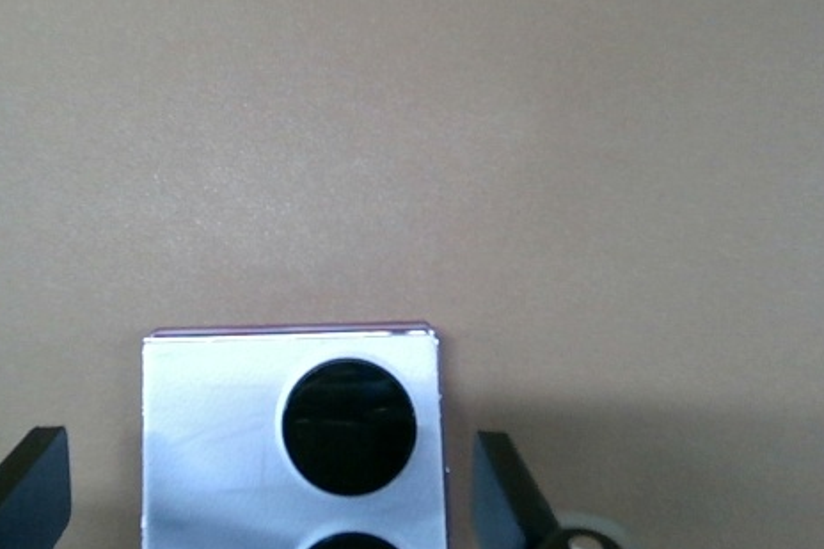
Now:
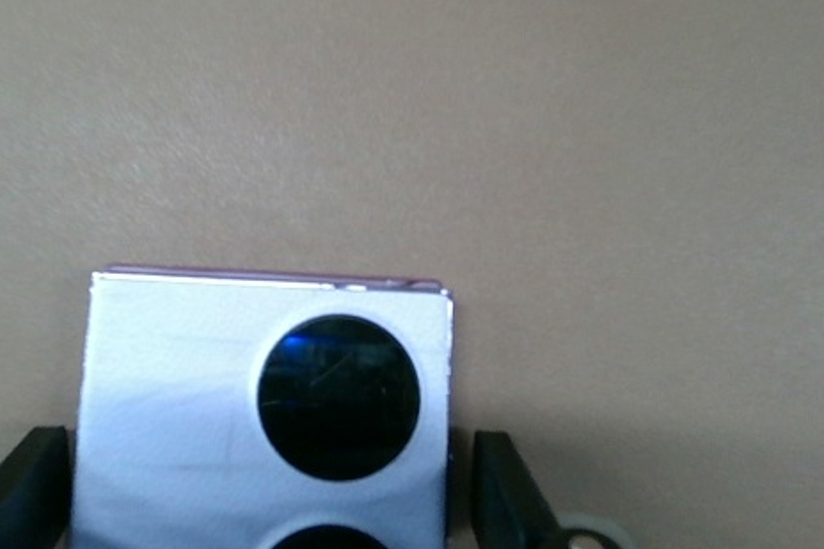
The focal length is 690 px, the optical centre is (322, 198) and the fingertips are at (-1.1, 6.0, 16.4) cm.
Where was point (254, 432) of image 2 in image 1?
[282, 459]
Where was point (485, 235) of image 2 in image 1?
[469, 275]
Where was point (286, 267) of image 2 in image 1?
[301, 318]
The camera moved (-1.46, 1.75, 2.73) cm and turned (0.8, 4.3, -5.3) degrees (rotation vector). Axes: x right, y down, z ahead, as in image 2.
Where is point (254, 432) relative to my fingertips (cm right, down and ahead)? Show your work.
Same point in image 1: (282, 459)
Lens distortion: small
With the camera's turn undone = (282, 459) rotated by (-0.8, -4.3, 5.3) degrees = (205, 465)
Disparity in x = 205 − 254 = -49 px
Pixels from centre = 205 − 322 = -117 px
Depth = (focal length × move right − pixels from centre × move ahead) / disparity = (690 × (-1.46) − (-117) × 2.73) / (-49) = (-1007.4 − (-319.41)) / (-49) = -687.99 / (-49) = 14.0 cm
Right of the camera = (x − centre x) × depth / focal length = (254 − 322) × 14.0 / 690 = -1.4 cm
Down from the camera = (y − centre y) × depth / focal length = (432 − 198) × 14.0 / 690 = 4.7 cm
From the fingertips = (right, down, depth) − fingertips = (-1.4, 4.7, 14.0) − (-1.1, 6.0, 16.4) = (-0.3, -1.3, -2.4) cm
If I closed now, would that point be between the fingertips? maybe
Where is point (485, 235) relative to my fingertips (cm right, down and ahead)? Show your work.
Same point in image 1: (469, 275)
Lens distortion: small
With the camera's turn undone = (469, 275) rotated by (-0.8, -4.3, 5.3) degrees = (408, 294)
Disparity in x = 408 − 485 = -77 px
Pixels from centre = 408 − 322 = 86 px
Depth = (focal length × move right − pixels from centre × move ahead) / disparity = (690 × (-1.46) − 86 × 2.73) / (-77) = (-1007.4 − 234.78) / (-77) = -1242.18 / (-77) = 16.1 cm
Right of the camera = (x − centre x) × depth / focal length = (485 − 322) × 16.1 / 690 = 3.8 cm
Down from the camera = (y − centre y) × depth / focal length = (235 − 198) × 16.1 / 690 = 0.9 cm
From the fingertips = (right, down, depth) − fingertips = (3.8, 0.9, 16.1) − (-1.1, 6.0, 16.4) = (4.9, -5.1, -0.3) cm
If I closed now, would that point be between the fingertips? no
